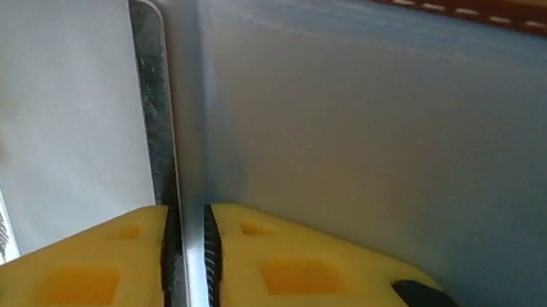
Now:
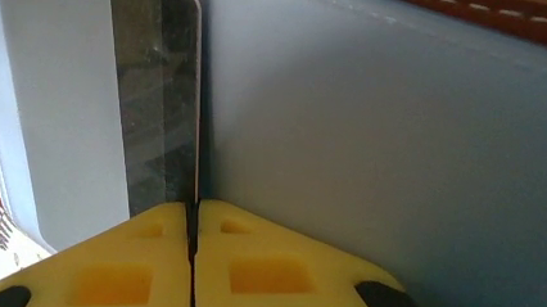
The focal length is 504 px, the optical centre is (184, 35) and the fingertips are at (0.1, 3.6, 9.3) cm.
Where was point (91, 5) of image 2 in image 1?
[107, 37]
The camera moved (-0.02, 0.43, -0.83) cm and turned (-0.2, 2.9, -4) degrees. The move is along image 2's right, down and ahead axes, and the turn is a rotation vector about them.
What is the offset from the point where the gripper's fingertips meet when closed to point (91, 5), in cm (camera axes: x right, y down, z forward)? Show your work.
Same point in image 1: (107, 37)
Lens distortion: small
With the camera's turn undone = (107, 37) rotated by (0.2, -2.9, 4) degrees = (81, 29)
Parallax in y = 29 - 5 = 24 px
Pixels from centre = 29 - 35 = -6 px
Depth = (focal length * move down - pixels from centre * move ahead) / parallax = (504 * 0.43 - (-6) * (-0.83)) / 24 = (216.72 - 4.98) / 24 = 211.74 / 24 = 8.8 cm
Right of the camera = (x - centre x) * depth / focal length = (91 - 184) * 8.8 / 504 = -1.6 cm
Down from the camera = (y - centre y) * depth / focal length = (5 - 35) * 8.8 / 504 = -0.5 cm
Offset = (right, down, depth) - fingertips = (-1.6, -0.5, 8.8) - (0.1, 3.6, 9.3) = (-1.7, -4.1, -0.5) cm
Would closing now pinch that exact spot? no
